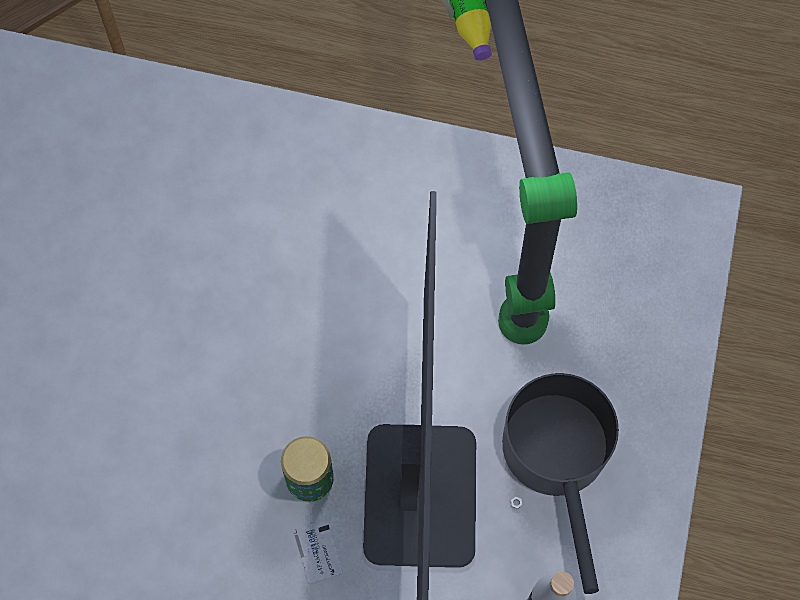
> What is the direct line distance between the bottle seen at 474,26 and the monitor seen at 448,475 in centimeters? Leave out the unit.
75
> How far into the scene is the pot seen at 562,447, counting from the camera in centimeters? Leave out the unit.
209
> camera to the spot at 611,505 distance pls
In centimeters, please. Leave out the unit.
206
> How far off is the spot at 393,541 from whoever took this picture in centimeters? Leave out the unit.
203
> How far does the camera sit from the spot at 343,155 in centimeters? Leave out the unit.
229
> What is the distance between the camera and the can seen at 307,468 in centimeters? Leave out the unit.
197
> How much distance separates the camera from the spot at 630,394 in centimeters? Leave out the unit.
213
